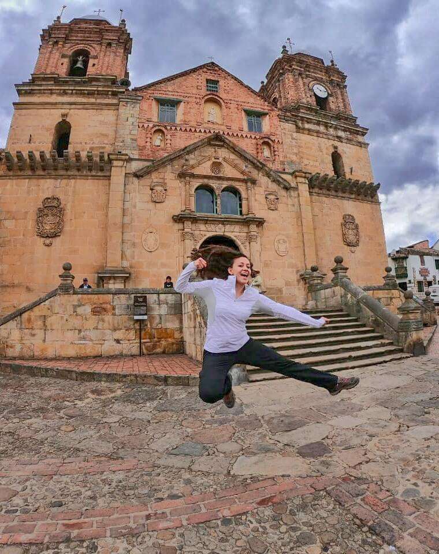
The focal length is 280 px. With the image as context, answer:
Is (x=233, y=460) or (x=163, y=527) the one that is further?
(x=233, y=460)

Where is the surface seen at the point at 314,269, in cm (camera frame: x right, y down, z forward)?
(441, -35, 1304)

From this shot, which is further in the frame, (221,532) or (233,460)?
(233,460)

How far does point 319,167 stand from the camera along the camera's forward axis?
733 inches

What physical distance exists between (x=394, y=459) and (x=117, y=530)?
2.33m

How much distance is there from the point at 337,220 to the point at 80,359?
52.0ft

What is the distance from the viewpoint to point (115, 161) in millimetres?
14289

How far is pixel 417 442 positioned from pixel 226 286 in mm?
2440

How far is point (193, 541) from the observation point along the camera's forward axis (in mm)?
1733

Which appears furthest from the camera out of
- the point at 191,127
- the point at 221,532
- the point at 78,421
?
the point at 191,127

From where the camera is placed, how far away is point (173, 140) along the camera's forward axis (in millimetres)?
16016

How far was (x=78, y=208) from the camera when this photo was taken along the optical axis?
14094 mm

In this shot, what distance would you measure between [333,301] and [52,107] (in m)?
18.6

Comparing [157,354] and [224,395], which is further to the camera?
[157,354]

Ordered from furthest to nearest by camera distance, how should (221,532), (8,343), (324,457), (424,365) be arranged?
(8,343) → (424,365) → (324,457) → (221,532)

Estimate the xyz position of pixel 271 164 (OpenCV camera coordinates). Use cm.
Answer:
(318, -689, 1730)

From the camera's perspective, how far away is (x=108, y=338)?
8508 millimetres

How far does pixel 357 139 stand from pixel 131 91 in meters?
15.8

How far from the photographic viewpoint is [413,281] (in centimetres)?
3709

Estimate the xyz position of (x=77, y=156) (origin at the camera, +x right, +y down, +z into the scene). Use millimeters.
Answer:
(-7223, -6119, 14320)

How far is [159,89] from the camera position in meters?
16.9

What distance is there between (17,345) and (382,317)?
424 inches

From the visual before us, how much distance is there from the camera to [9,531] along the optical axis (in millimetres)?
1835
